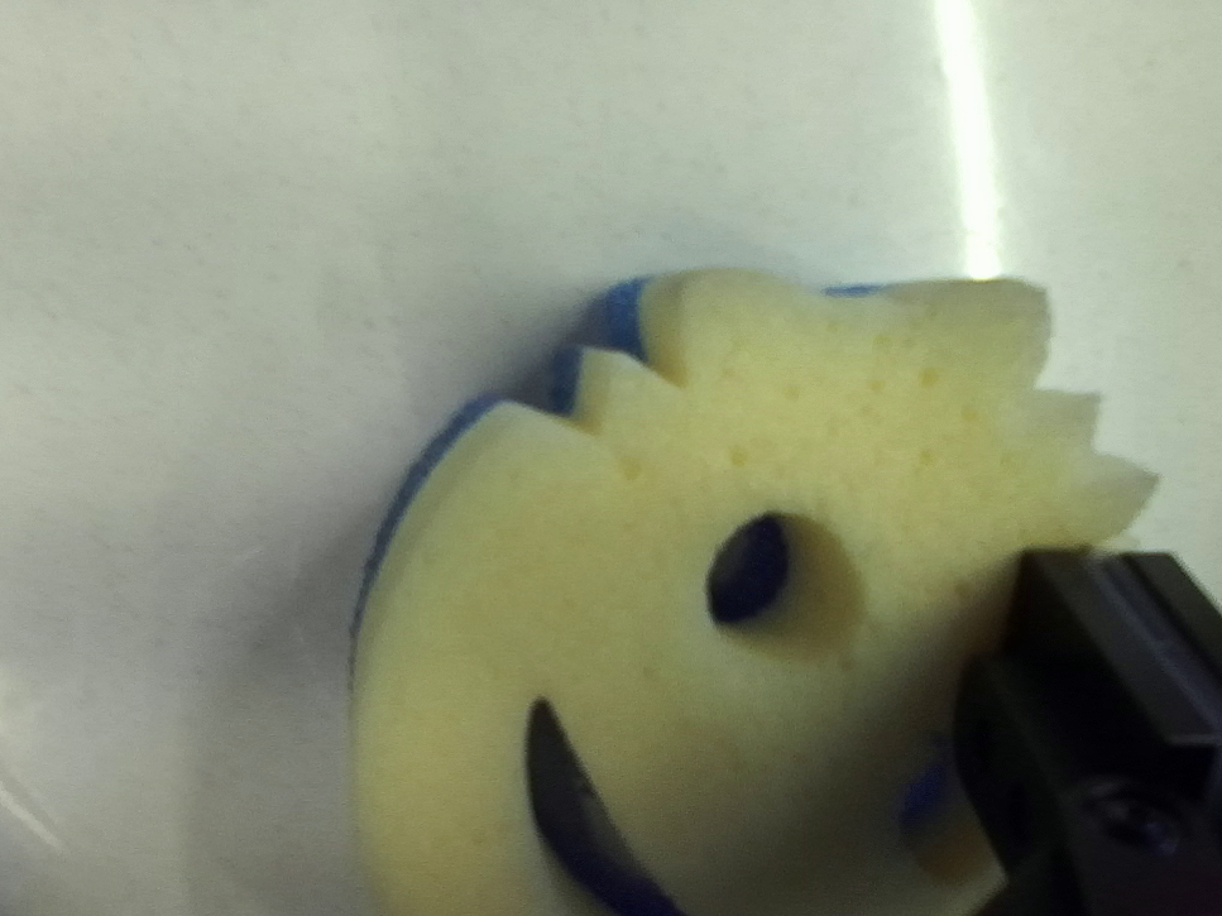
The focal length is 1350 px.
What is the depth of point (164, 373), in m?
0.163
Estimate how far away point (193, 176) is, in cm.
15.8
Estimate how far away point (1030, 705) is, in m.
0.136
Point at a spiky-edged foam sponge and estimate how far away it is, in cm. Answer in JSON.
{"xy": [502, 609], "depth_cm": 14.3}
